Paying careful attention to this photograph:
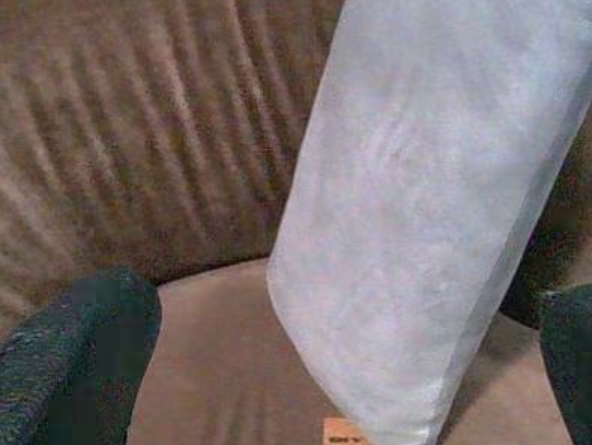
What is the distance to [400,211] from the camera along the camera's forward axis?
45.0cm

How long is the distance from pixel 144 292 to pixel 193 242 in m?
0.620

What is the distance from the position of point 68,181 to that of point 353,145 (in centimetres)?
32.1

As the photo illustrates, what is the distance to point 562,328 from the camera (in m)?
0.092

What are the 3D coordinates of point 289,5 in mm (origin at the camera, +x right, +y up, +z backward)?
(-7, 215, -623)

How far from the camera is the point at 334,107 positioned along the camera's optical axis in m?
0.510

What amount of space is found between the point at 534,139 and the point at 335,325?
0.221m

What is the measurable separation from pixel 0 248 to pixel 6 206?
4.3 centimetres

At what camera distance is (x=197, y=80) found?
2.096 ft

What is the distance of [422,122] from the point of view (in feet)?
1.410

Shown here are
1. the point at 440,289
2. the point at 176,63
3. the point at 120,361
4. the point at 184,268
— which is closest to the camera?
the point at 120,361

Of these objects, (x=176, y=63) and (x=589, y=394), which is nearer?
(x=589, y=394)

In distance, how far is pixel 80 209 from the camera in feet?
2.144

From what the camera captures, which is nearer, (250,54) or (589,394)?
(589,394)

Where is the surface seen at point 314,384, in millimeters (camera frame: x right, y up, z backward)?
(18, -156, -586)

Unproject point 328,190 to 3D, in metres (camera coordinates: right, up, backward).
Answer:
(0.027, 0.026, -0.511)

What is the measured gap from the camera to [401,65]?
444 millimetres

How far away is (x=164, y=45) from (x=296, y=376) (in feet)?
1.168

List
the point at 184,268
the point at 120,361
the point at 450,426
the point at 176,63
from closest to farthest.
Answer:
the point at 120,361 → the point at 450,426 → the point at 176,63 → the point at 184,268

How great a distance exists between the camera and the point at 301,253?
21.50 inches

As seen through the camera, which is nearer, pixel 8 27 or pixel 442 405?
pixel 442 405

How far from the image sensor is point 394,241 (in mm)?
457

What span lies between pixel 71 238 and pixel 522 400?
0.485 m
